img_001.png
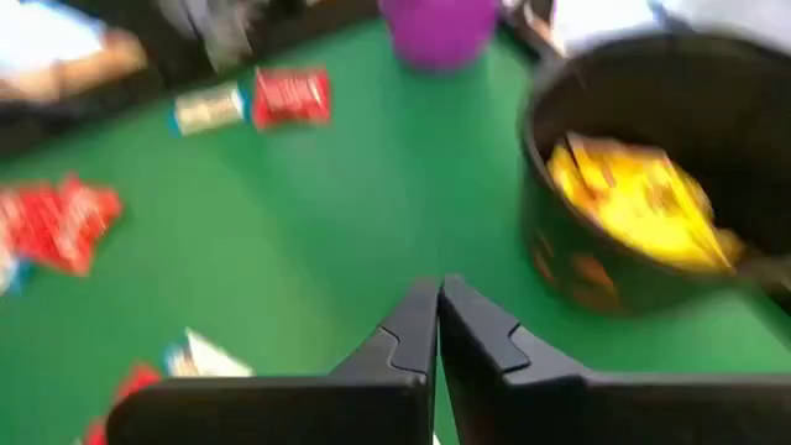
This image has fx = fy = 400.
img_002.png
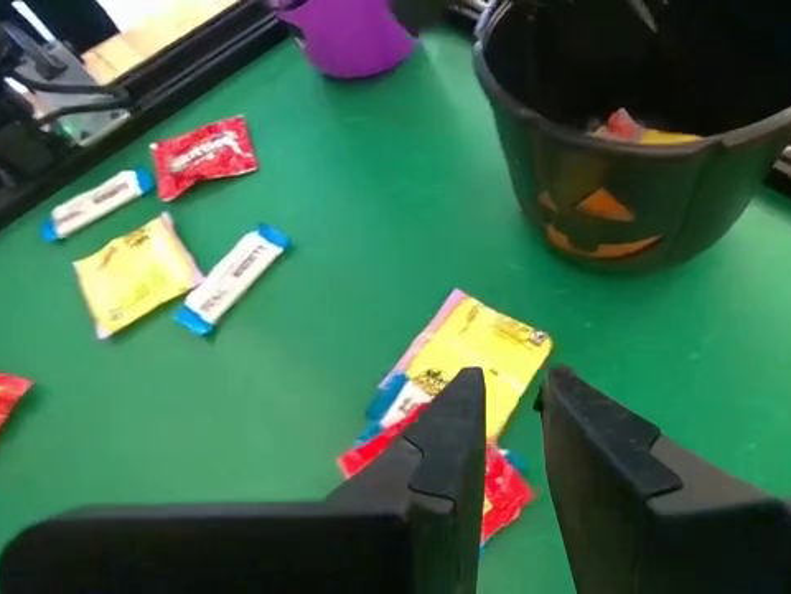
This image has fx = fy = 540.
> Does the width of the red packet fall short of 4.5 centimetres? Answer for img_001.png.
no
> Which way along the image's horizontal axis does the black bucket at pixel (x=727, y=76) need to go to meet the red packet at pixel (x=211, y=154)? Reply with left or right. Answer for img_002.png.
left
